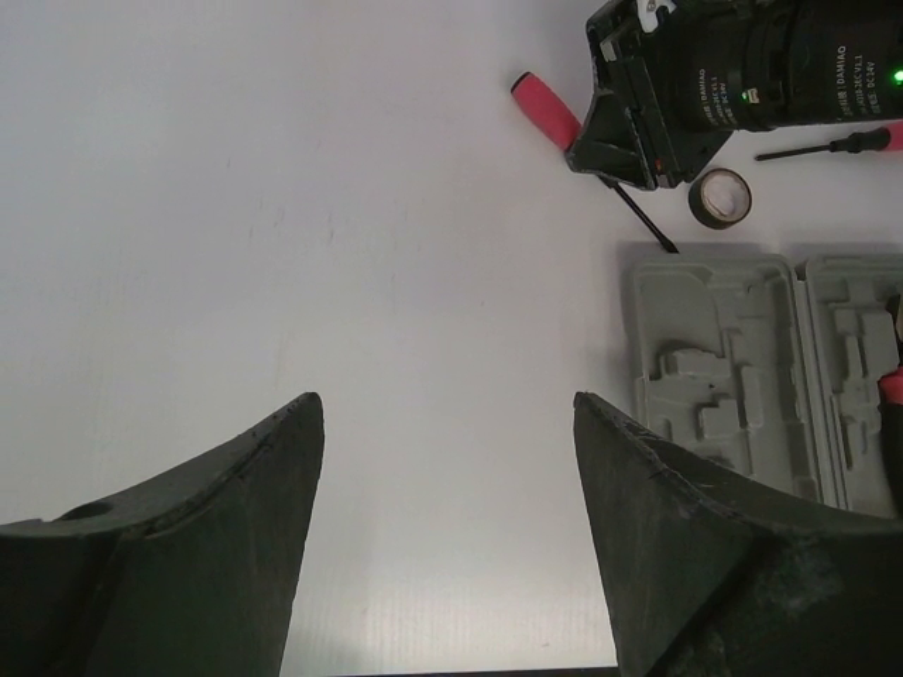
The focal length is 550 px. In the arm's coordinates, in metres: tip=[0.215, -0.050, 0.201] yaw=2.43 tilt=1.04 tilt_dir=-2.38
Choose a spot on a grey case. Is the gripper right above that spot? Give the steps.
Grey case: at (764, 356)
Spot straight below the gripper: (401, 420)
Offset right in the image: about 0.251 m
Offset up in the image: about 0.043 m
Image right, in the arm's axes = (cos(yaw), sin(yaw)) = (cos(2.43), sin(2.43)) = (-0.757, 0.653)
Image up, in the arm's axes = (-sin(yaw), cos(yaw)) = (-0.653, -0.757)
Move = offset right * image right + offset up * image up = 0.251 * (-0.757, 0.653) + 0.043 * (-0.653, -0.757) = (-0.218, 0.131) m
Goal = tip + move = (0.215, -0.050) + (-0.218, 0.131) = (-0.003, 0.081) m
Length of the move = sqrt((-0.218)^2 + 0.131^2) = 0.254 m
Lined up (within 0.02 m)? 0.254 >= 0.02, so no
